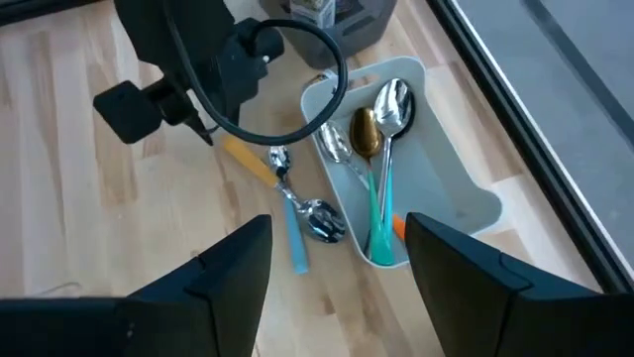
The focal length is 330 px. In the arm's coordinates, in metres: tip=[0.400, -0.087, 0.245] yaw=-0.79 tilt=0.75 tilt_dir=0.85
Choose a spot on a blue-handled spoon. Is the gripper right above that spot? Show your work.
Blue-handled spoon: at (293, 223)
Spot straight below the gripper: (340, 284)
Error right in the picture ≈ -0.051 m
Error up in the picture ≈ 0.064 m
Picture right, in the arm's axes = (cos(yaw), sin(yaw)) = (cos(-0.79), sin(-0.79)) = (0.704, -0.710)
Picture up, in the arm's axes = (-sin(yaw), cos(yaw)) = (0.710, 0.704)
Move = error right × picture right + error up × picture up = -0.051 × (0.704, -0.710) + 0.064 × (0.710, 0.704) = (0.010, 0.081) m
New position = tip + move = (0.400, -0.087) + (0.010, 0.081) = (0.410, -0.006) m
Length of the move = √(0.010² + 0.081²) = 0.082 m
Lined up (within 0.02 m)? 0.082 ≥ 0.02, so no
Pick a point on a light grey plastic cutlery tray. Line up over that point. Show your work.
Light grey plastic cutlery tray: at (436, 188)
Spot straight below the gripper: (340, 284)
Error right in the picture ≈ 0.111 m
Error up in the picture ≈ 0.104 m
Picture right, in the arm's axes = (cos(yaw), sin(yaw)) = (cos(-0.79), sin(-0.79)) = (0.704, -0.710)
Picture up, in the arm's axes = (-sin(yaw), cos(yaw)) = (0.710, 0.704)
Move = error right × picture right + error up × picture up = 0.111 × (0.704, -0.710) + 0.104 × (0.710, 0.704) = (0.152, -0.006) m
New position = tip + move = (0.400, -0.087) + (0.152, -0.006) = (0.552, -0.093) m
Length of the move = √(0.152² + (-0.006)²) = 0.152 m
Lined up already (within 0.02 m)? 0.152 ≥ 0.02, so no
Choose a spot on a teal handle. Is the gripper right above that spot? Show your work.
Teal handle: at (376, 212)
Spot straight below the gripper: (340, 284)
Error right in the picture ≈ 0.036 m
Error up in the picture ≈ 0.065 m
Picture right, in the arm's axes = (cos(yaw), sin(yaw)) = (cos(-0.79), sin(-0.79)) = (0.704, -0.710)
Picture up, in the arm's axes = (-sin(yaw), cos(yaw)) = (0.710, 0.704)
Move = error right × picture right + error up × picture up = 0.036 × (0.704, -0.710) + 0.065 × (0.710, 0.704) = (0.071, 0.020) m
New position = tip + move = (0.400, -0.087) + (0.071, 0.020) = (0.471, -0.067) m
Length of the move = √(0.071² + 0.020²) = 0.074 m
Lined up (within 0.02 m)? 0.074 ≥ 0.02, so no
